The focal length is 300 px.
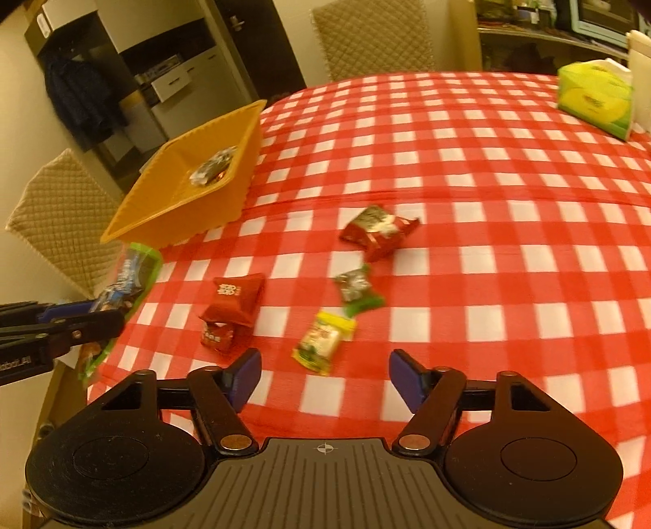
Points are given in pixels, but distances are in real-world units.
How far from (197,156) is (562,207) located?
56.1cm

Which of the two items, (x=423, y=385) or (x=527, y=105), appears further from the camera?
(x=527, y=105)

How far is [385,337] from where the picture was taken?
21.3 centimetres

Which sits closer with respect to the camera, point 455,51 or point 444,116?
point 444,116

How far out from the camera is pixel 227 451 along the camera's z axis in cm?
5.4

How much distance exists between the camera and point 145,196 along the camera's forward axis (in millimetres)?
405

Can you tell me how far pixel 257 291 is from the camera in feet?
0.878

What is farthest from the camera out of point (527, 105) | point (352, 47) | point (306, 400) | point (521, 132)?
point (352, 47)

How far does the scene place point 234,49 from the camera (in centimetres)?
235.7

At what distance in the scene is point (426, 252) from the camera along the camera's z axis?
0.801 ft

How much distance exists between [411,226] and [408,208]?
0.186ft

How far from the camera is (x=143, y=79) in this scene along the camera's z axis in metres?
1.765

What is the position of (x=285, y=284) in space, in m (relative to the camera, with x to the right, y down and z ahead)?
(-0.035, 0.002, 0.269)

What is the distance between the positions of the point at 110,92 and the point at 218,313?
7.528 feet

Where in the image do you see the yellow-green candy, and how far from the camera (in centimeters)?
(324,341), 21.3 centimeters

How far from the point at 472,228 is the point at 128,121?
253.2cm

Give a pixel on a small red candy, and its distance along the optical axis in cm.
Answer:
(217, 335), 23.6 cm

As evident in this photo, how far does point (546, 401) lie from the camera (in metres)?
0.064

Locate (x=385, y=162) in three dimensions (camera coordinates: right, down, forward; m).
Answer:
(0.072, -0.140, 0.335)
